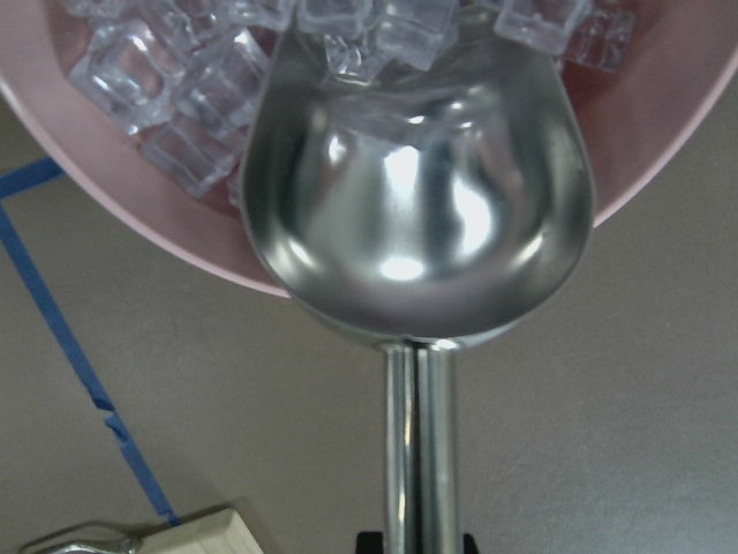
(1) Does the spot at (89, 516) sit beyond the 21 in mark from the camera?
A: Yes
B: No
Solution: B
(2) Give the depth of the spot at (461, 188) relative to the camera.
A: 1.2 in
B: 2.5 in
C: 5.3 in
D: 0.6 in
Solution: C
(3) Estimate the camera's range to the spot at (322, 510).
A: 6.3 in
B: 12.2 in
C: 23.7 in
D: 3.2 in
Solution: B
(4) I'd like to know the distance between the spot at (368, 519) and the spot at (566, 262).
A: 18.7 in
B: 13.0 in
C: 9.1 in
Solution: C
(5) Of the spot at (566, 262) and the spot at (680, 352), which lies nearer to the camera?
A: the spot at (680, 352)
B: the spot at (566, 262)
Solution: B
